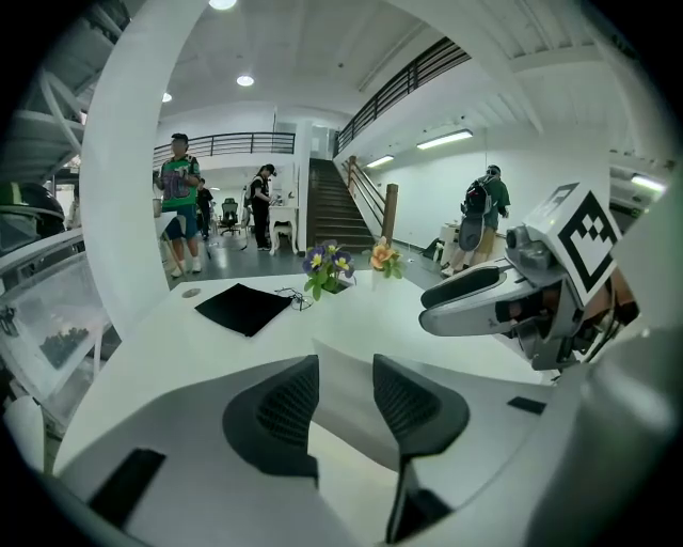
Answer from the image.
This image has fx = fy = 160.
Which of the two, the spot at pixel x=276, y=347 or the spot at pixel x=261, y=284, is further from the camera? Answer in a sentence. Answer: The spot at pixel x=261, y=284 is the farther one.
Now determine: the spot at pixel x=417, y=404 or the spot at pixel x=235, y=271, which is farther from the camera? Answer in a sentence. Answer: I'd go with the spot at pixel x=235, y=271.
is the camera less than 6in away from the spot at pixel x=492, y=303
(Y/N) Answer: Y
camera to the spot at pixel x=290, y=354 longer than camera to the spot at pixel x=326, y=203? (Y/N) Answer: N
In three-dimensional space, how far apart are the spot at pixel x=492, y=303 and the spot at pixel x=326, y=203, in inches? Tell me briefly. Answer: Straight line: 144.9in.
